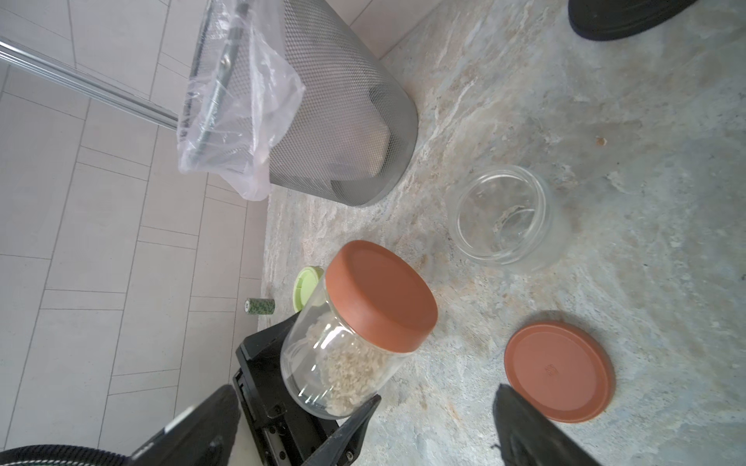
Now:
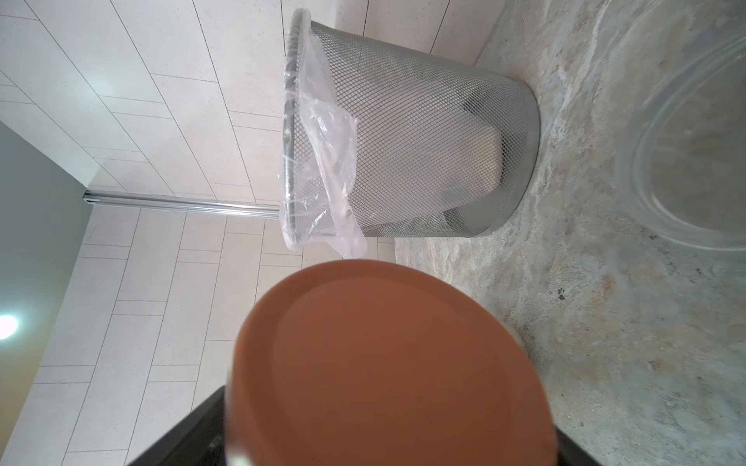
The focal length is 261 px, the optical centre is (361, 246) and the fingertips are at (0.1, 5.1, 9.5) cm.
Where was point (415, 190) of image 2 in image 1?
[315, 154]
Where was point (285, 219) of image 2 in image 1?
[194, 143]
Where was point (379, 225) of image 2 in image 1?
[279, 174]
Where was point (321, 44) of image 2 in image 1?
out of view
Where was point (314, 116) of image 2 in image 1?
[267, 65]
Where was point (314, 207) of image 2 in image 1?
[232, 143]
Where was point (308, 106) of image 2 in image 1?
[262, 51]
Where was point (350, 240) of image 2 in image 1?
[259, 184]
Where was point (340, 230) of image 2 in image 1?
[254, 173]
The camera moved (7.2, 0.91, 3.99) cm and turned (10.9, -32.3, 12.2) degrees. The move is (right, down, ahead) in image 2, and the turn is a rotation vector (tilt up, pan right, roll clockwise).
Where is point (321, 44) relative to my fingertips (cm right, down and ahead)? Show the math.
Same point in image 1: out of view, so can't triangulate
Depth by eye ≈ 23.9 cm
Right of the camera ≈ -3.6 cm
Down from the camera ≈ -17.3 cm
From the fingertips = (right, down, depth) - fingertips = (-3.6, -17.3, 23.9) - (0.1, 5.1, 9.5) = (-3.7, -22.4, 14.4) cm
Between the fingers? no
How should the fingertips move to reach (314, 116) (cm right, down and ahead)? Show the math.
Same point in image 1: (267, 65)
Lens distortion: small
With the camera's turn undone = (267, 65) rotated by (-10.9, 32.3, -12.2) degrees = (394, 145)
Disparity in x = 394 - 314 = 80 px
Pixels from centre = 394 - 361 = 33 px
Depth = (focal length · move right - pixels from centre · move ahead) / disparity = (261 · 7.2 - 33 · 3.99) / 80 = (1879.2 - 131.67) / 80 = 1747.53 / 80 = 21.8 cm
Right of the camera ≈ -3.9 cm
Down from the camera ≈ -10.2 cm
From the fingertips = (right, down, depth) - fingertips = (-3.9, -10.2, 21.8) - (0.1, 5.1, 9.5) = (-4.0, -15.3, 12.3) cm
Between the fingers? no
